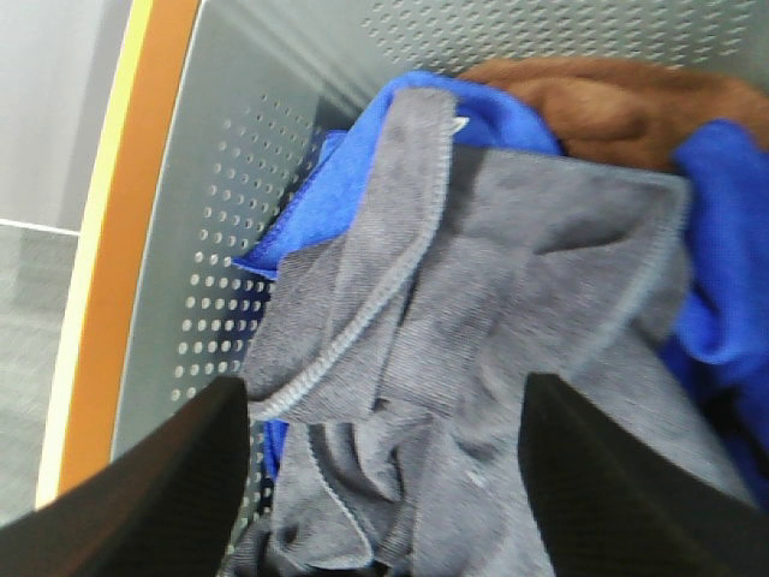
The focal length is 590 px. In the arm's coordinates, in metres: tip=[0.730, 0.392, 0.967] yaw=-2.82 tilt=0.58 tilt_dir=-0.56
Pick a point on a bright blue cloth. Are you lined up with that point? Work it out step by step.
Bright blue cloth: at (721, 239)
Going straight down, the gripper lands at: (483, 371)
Offset right in the image ≈ 0.083 m
Offset up in the image ≈ 0.052 m
Image right, in the arm's axes = (cos(yaw), sin(yaw)) = (cos(-2.82), sin(-2.82)) = (-0.949, -0.316)
Image up, in the arm's axes = (-sin(yaw), cos(yaw)) = (0.316, -0.949)
Move = offset right × image right + offset up × image up = 0.083 × (-0.949, -0.316) + 0.052 × (0.316, -0.949) = (-0.062, -0.076) m
New position = tip + move = (0.730, 0.392) + (-0.062, -0.076) = (0.668, 0.316) m
Distance to move = √((-0.062)² + (-0.076)²) = 0.098 m
Lined up (within 0.02 m)? 0.098 ≥ 0.02, so no
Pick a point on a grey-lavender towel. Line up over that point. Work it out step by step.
Grey-lavender towel: at (481, 337)
Going straight down, the gripper lands at: (483, 371)
Offset right in the image ≈ -0.003 m
Offset up in the image ≈ 0.012 m
Image right, in the arm's axes = (cos(yaw), sin(yaw)) = (cos(-2.82), sin(-2.82)) = (-0.949, -0.316)
Image up, in the arm's axes = (-sin(yaw), cos(yaw)) = (0.316, -0.949)
Move = offset right × image right + offset up × image up = -0.003 × (-0.949, -0.316) + 0.012 × (0.316, -0.949) = (0.007, -0.010) m
New position = tip + move = (0.730, 0.392) + (0.007, -0.010) = (0.737, 0.382) m
Distance to move = √(0.007² + (-0.010)²) = 0.012 m
Already lined up (within 0.02 m)? 0.012 < 0.02, so yes
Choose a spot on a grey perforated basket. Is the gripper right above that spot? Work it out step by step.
Grey perforated basket: at (230, 239)
Going straight down, the gripper lands at: (483, 371)
Offset right in the image ≈ -0.123 m
Offset up in the image ≈ 0.054 m
Image right, in the arm's axes = (cos(yaw), sin(yaw)) = (cos(-2.82), sin(-2.82)) = (-0.949, -0.316)
Image up, in the arm's axes = (-sin(yaw), cos(yaw)) = (0.316, -0.949)
Move = offset right × image right + offset up × image up = -0.123 × (-0.949, -0.316) + 0.054 × (0.316, -0.949) = (0.134, -0.012) m
New position = tip + move = (0.730, 0.392) + (0.134, -0.012) = (0.864, 0.380) m
Distance to move = √(0.134² + (-0.012)²) = 0.135 m
Lined up (within 0.02 m)? 0.135 ≥ 0.02, so no
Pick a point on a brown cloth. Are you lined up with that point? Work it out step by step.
Brown cloth: at (602, 103)
Going straight down, the gripper lands at: (483, 371)
Offset right in the image ≈ 0.040 m
Offset up in the image ≈ 0.124 m
Image right, in the arm's axes = (cos(yaw), sin(yaw)) = (cos(-2.82), sin(-2.82)) = (-0.949, -0.316)
Image up, in the arm's axes = (-sin(yaw), cos(yaw)) = (0.316, -0.949)
Move = offset right × image right + offset up × image up = 0.040 × (-0.949, -0.316) + 0.124 × (0.316, -0.949) = (0.001, -0.130) m
New position = tip + move = (0.730, 0.392) + (0.001, -0.130) = (0.731, 0.262) m
Distance to move = √(0.001² + (-0.130)²) = 0.130 m
Lined up (within 0.02 m)? 0.130 ≥ 0.02, so no
